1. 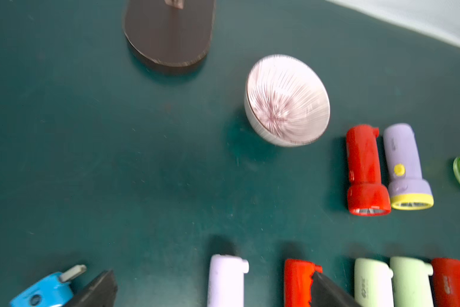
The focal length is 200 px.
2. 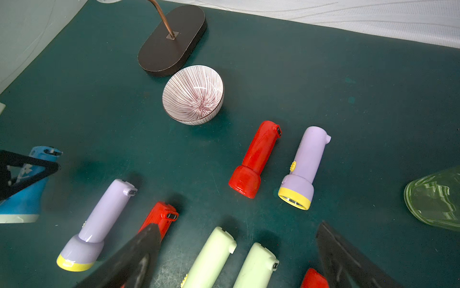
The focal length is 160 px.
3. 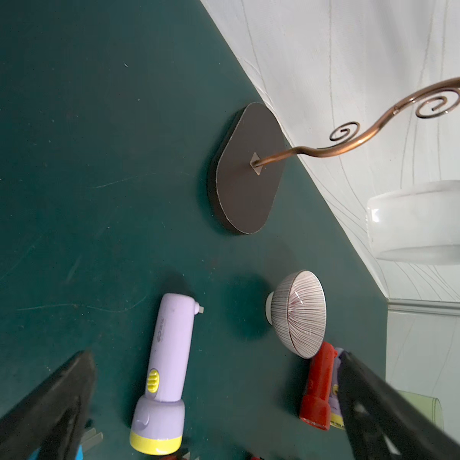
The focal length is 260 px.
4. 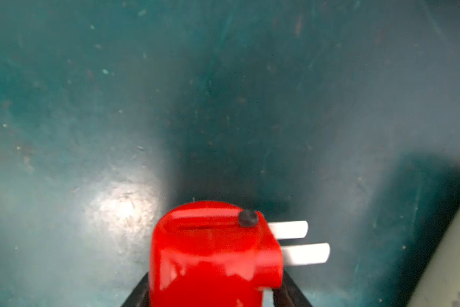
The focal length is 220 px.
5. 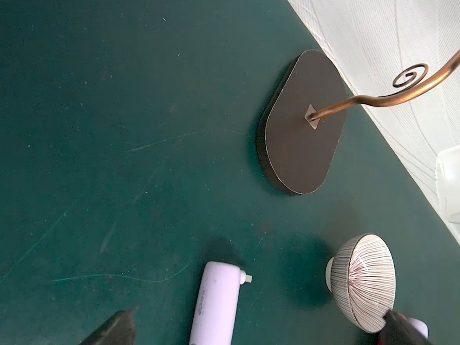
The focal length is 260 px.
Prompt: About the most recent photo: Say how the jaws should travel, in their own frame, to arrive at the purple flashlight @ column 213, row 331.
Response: left: 3.8 cm; down: 12.0 cm; forward: 8.3 cm

